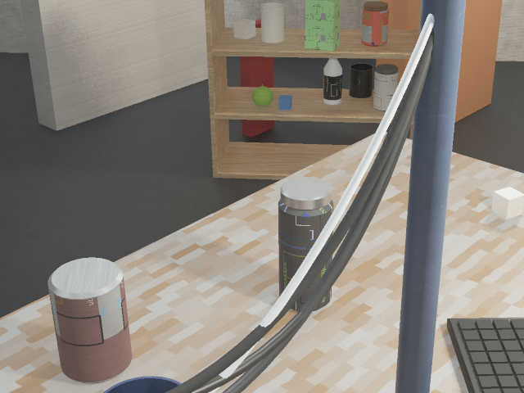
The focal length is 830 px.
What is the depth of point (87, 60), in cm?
317.3
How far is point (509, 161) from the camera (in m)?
2.851
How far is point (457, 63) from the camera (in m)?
0.540
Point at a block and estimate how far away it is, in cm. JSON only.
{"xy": [508, 202], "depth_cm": 113.1}
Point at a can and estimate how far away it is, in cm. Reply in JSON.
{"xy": [91, 319], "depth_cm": 80.8}
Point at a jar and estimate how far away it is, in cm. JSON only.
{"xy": [302, 229], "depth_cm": 89.8}
